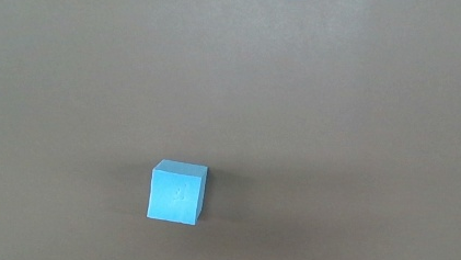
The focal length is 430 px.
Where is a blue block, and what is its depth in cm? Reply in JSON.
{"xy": [176, 199], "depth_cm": 50.5}
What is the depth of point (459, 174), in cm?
55.4
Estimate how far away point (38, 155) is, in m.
0.556
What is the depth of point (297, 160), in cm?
55.3
